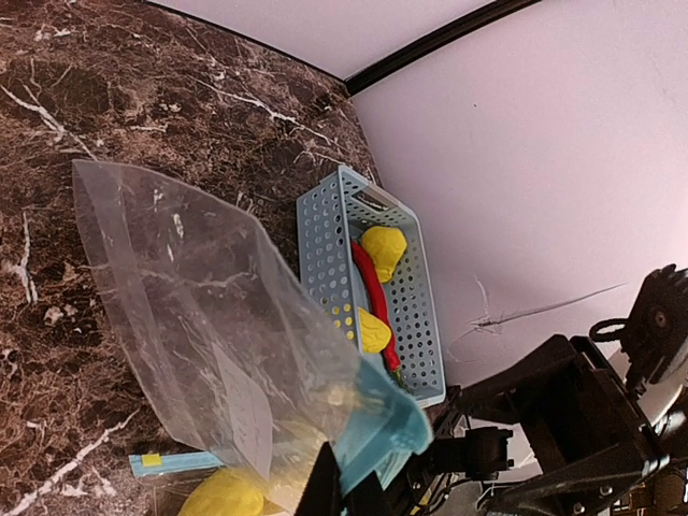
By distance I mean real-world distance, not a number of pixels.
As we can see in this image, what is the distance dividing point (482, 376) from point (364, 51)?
2.403 feet

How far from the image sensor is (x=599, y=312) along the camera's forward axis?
576mm

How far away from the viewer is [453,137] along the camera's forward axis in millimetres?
708

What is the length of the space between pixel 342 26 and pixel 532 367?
0.645 meters

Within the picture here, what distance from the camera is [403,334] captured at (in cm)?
54.5

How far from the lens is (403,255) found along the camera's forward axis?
1.912 ft

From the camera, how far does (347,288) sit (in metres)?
0.388

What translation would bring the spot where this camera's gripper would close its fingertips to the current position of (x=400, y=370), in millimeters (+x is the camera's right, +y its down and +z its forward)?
(96, 112, 438)

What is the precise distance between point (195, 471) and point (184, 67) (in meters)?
0.438

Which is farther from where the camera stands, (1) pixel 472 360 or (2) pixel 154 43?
(1) pixel 472 360

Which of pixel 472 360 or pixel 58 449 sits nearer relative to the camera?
pixel 58 449

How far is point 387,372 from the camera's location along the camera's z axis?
1.732 feet

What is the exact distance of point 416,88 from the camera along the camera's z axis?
73.8cm

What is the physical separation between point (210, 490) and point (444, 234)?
0.645 m

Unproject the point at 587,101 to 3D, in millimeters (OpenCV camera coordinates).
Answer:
(480, -300, 542)

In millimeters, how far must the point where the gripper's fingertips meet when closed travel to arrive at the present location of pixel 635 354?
155

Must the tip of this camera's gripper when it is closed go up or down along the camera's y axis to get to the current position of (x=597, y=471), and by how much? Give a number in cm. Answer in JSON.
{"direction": "down", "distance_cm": 4.1}

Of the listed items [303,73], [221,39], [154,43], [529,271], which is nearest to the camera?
[154,43]

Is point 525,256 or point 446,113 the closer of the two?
point 525,256

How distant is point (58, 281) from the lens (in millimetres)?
225

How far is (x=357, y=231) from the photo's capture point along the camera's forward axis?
0.576 metres

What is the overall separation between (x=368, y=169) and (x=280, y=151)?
0.248 meters

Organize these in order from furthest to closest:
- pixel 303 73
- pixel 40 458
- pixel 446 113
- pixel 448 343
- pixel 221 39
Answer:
pixel 448 343 > pixel 446 113 > pixel 303 73 > pixel 221 39 > pixel 40 458

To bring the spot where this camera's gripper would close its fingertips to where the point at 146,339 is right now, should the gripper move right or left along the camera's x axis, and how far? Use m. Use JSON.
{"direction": "left", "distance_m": 0.152}

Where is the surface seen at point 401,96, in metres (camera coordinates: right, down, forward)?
(0.149, -0.364, 0.760)

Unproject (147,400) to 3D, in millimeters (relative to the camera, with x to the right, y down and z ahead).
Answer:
(-150, 113, 255)

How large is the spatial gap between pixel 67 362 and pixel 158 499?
13.0cm
